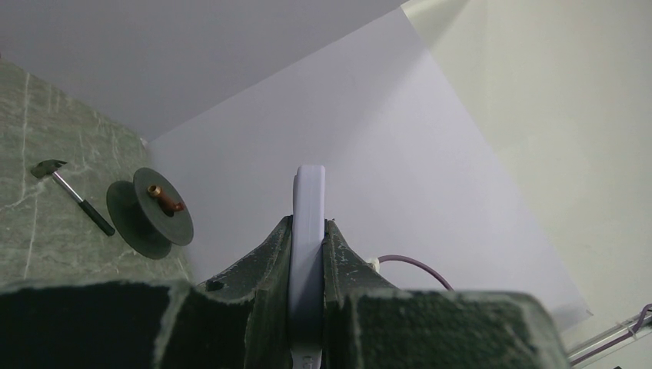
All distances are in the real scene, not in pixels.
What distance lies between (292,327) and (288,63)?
990 mm

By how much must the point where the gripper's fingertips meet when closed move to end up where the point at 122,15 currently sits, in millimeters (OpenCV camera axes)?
(-385, -347, 484)

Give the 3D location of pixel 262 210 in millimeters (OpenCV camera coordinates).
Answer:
(-173, 66, 921)

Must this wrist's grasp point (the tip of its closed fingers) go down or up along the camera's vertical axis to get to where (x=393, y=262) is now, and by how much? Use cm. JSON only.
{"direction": "down", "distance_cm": 18.4}

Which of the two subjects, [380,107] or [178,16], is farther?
[380,107]

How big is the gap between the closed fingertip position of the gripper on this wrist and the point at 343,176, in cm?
78.1

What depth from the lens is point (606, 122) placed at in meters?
0.95

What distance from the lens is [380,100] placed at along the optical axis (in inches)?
38.05

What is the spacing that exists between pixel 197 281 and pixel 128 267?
26.8 centimetres

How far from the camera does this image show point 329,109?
3.185 ft

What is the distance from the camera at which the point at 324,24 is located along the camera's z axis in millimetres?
915

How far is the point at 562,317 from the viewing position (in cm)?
84.1

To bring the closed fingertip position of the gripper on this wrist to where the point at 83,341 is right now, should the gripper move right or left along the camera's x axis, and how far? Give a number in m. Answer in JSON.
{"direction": "left", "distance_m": 0.017}

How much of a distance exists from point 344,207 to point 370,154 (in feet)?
0.55

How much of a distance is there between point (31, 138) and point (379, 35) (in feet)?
2.89

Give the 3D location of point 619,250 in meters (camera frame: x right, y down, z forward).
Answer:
(0.794, 0.174, 0.886)

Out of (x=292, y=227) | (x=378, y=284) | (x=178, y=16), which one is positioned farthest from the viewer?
(x=178, y=16)

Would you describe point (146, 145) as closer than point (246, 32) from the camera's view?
No

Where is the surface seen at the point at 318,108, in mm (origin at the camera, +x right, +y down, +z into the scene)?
(-19, -230, 974)

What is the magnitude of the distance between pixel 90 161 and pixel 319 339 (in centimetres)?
75.9

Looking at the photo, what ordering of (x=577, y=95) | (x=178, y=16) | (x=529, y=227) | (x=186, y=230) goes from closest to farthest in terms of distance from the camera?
(x=178, y=16), (x=186, y=230), (x=529, y=227), (x=577, y=95)

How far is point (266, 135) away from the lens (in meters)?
0.97

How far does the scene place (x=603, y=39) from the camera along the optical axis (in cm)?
99.1

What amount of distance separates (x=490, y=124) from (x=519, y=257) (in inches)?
15.04

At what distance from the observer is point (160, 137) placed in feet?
3.29

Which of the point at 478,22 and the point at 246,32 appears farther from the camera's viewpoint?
the point at 478,22

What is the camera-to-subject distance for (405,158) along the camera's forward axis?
0.93 meters
